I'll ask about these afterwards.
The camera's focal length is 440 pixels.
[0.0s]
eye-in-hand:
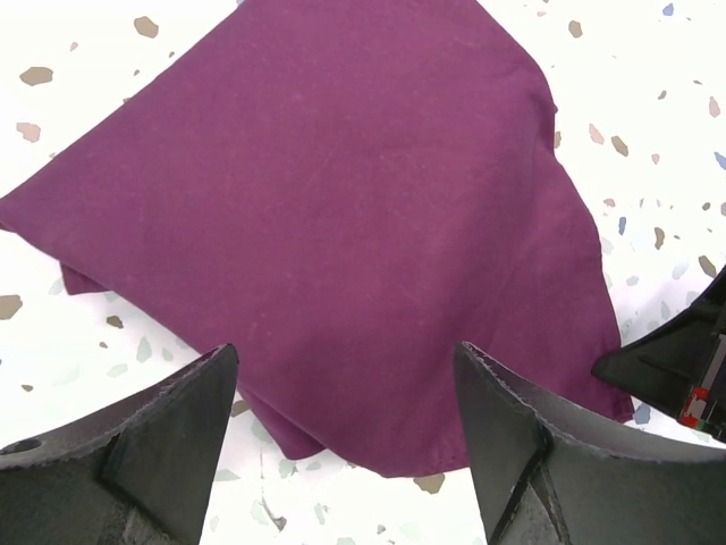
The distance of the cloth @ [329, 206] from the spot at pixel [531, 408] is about 0.17 m.
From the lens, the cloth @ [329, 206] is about 0.23 m away.
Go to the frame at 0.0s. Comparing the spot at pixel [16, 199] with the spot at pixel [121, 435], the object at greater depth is the spot at pixel [16, 199].
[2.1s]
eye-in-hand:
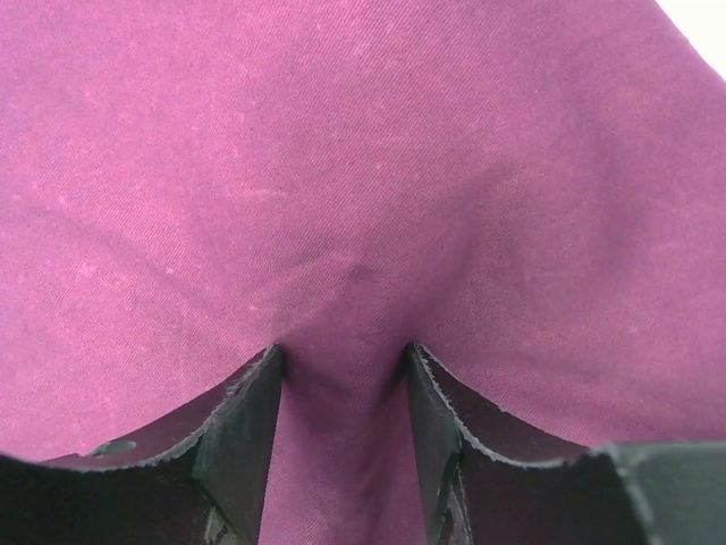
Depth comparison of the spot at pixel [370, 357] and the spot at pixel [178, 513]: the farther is the spot at pixel [370, 357].
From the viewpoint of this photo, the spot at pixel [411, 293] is 0.14 m away.
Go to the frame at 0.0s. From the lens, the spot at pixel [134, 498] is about 0.08 m away.
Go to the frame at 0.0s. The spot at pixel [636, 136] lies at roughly 0.37 m from the camera.
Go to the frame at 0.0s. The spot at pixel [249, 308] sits 0.21 m from the camera.
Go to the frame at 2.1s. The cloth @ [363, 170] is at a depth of 0.14 m.
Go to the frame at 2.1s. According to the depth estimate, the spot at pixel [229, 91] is 0.14 m from the camera.
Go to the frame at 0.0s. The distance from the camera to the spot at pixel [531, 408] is 0.09 m.
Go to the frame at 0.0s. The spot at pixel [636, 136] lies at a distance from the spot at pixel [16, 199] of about 0.43 m.
